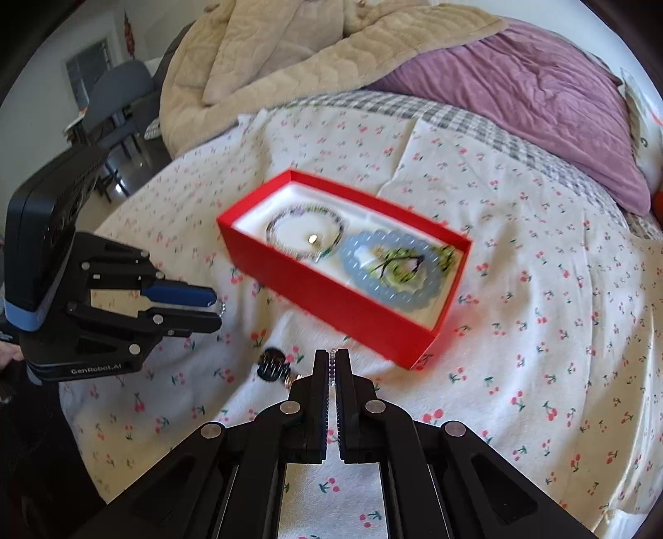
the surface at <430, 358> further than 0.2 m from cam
no
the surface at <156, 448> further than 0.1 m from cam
yes
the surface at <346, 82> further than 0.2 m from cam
yes
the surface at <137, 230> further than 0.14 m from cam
yes
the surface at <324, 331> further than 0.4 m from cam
no
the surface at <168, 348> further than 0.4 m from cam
no
